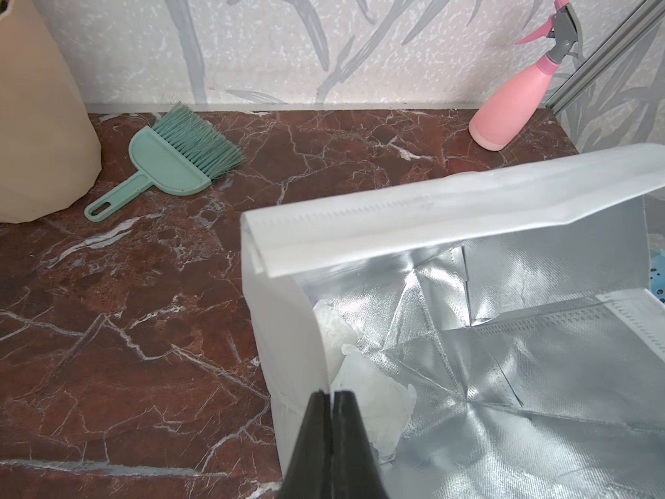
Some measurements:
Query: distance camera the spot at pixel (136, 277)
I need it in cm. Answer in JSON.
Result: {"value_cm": 32.3}
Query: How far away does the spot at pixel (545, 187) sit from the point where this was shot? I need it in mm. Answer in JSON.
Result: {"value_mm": 117}
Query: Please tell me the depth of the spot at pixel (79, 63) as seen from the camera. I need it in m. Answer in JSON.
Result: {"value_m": 0.372}
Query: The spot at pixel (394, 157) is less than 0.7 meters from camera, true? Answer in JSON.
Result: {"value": true}
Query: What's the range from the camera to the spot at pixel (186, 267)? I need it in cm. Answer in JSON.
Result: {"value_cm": 34.0}
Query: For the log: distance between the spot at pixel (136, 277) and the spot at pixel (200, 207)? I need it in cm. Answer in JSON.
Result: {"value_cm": 10.9}
